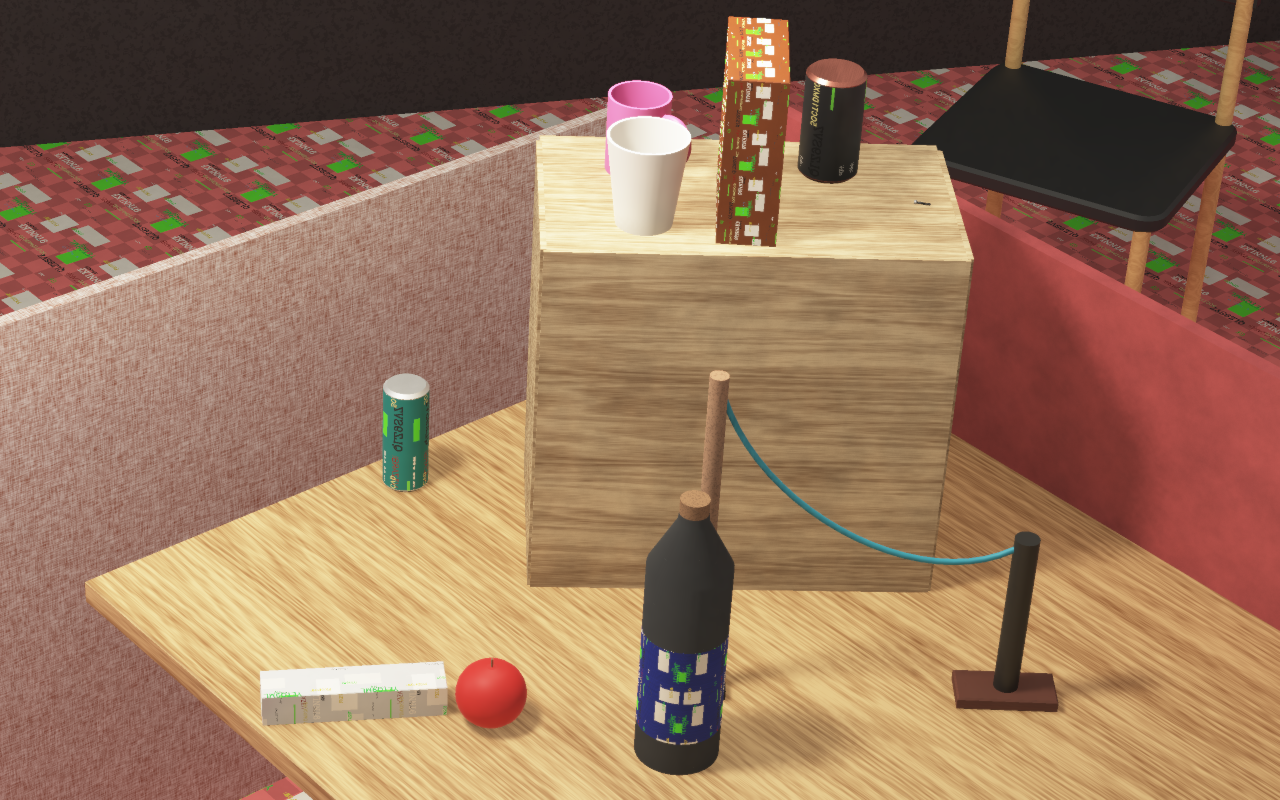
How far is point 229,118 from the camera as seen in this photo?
18.404 feet

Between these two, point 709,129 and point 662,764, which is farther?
point 709,129

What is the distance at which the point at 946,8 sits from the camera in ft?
19.50

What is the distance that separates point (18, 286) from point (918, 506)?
2.38 m

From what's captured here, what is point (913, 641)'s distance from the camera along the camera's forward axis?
10.368 ft

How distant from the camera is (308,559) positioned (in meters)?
3.23

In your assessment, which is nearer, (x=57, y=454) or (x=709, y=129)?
(x=57, y=454)

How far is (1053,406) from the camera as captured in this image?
3372 millimetres

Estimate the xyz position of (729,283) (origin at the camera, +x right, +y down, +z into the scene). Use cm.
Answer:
(9.3, -12.1, 301.2)

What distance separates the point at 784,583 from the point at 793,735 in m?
0.26

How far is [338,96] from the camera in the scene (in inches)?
222.52

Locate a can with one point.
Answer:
(405, 432)

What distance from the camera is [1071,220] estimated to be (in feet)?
18.00

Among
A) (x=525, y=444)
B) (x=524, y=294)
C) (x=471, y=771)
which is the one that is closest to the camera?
(x=471, y=771)

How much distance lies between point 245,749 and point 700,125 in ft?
7.20

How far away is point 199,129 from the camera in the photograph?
5.60 meters

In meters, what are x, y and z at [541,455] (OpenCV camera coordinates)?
(-0.106, 0.060, 3.115)

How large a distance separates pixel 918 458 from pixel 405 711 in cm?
62.1
